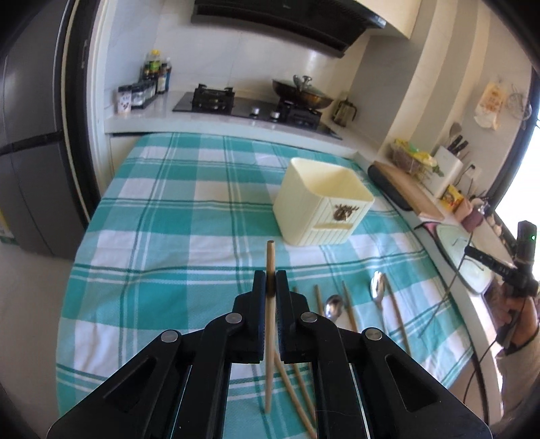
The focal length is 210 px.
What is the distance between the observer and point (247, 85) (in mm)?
1018

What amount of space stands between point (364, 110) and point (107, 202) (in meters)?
1.301

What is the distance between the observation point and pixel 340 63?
38.58 inches

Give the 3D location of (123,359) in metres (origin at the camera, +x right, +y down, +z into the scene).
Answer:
(-0.183, 0.171, 0.171)

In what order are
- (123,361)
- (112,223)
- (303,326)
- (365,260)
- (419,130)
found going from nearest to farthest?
1. (303,326)
2. (123,361)
3. (112,223)
4. (365,260)
5. (419,130)

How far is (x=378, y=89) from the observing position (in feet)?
2.912

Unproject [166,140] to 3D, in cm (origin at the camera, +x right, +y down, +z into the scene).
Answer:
(-32.5, -26.5, 57.0)

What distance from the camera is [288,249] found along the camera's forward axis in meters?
0.389

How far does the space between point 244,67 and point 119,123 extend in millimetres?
774

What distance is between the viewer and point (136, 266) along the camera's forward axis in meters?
0.273

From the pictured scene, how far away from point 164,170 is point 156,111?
356 mm

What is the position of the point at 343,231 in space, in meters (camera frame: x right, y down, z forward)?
(0.151, 0.015, 0.404)

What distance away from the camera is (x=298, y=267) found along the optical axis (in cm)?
36.5

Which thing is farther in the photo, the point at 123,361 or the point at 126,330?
the point at 126,330

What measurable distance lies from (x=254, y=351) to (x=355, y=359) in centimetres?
3.6

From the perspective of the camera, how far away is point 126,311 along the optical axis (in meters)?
0.219

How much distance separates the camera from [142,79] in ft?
2.281

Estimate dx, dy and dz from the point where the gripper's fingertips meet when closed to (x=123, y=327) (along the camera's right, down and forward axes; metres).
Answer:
(-0.194, 0.103, 0.072)

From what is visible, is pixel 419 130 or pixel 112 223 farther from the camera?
pixel 419 130

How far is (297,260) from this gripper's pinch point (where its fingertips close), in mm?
253

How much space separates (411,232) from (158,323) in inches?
27.49

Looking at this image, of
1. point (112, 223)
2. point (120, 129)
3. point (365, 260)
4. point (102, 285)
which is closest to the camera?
point (102, 285)

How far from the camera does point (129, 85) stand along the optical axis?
1.614ft

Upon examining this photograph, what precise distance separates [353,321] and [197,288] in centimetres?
25.6

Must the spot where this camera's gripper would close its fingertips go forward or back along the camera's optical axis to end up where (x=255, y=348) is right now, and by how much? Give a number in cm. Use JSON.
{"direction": "back", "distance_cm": 7.0}

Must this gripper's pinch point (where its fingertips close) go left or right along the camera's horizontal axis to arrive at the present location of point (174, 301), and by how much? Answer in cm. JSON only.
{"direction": "left", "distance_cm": 13.1}

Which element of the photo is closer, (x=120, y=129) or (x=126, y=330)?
(x=126, y=330)
